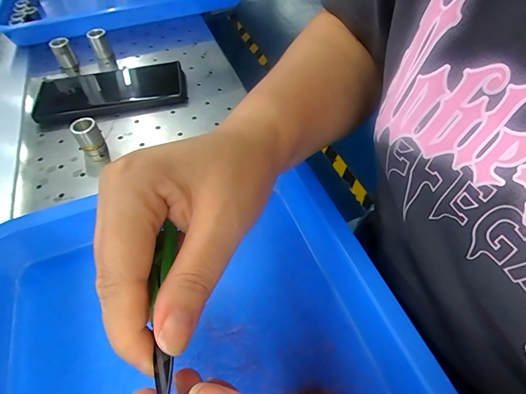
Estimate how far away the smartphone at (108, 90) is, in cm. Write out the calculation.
Opposite edges: (33, 105), (185, 79)
Actual size across the view: about 18.1 cm
Size in pixels = sqrt((185 - 33)^2 + (105 - 79)^2) = 154 px
Focal length: about 360 px
Depth = focal length * actual size / size in pixels = 360 * 18.1 / 154 = 42.3 cm
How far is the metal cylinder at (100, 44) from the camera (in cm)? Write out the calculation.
Opposite edges: (94, 28), (105, 59)
Actual size across the view: about 4.4 cm
Size in pixels = sqrt((105 - 94)^2 + (59 - 28)^2) = 33 px
Depth = focal length * actual size / size in pixels = 360 * 4.4 / 33 = 48.0 cm
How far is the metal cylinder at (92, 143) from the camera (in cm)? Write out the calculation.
Opposite edges: (79, 118), (105, 164)
Actual size across the view: about 5.1 cm
Size in pixels = sqrt((105 - 79)^2 + (164 - 118)^2) = 53 px
Depth = focal length * actual size / size in pixels = 360 * 5.1 / 53 = 34.6 cm
